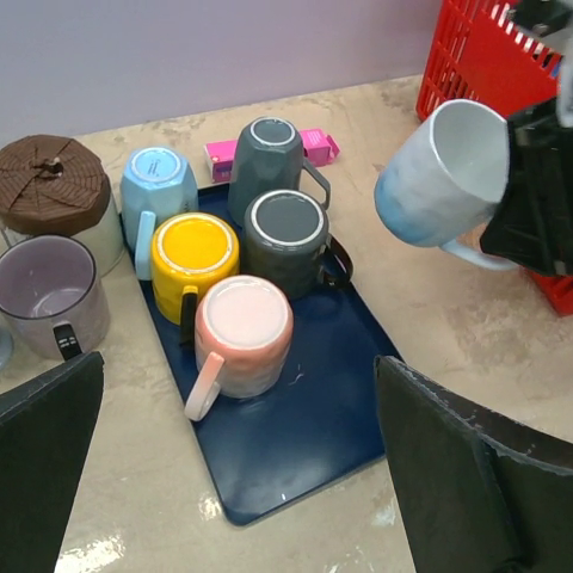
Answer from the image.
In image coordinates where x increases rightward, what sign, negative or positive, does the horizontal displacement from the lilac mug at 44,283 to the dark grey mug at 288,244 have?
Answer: positive
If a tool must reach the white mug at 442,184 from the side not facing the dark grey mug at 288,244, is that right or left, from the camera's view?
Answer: right
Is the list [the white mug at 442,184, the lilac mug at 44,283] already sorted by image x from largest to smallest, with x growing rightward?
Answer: yes
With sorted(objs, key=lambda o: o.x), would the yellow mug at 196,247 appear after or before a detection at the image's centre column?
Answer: before
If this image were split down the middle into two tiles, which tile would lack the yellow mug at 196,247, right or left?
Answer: right
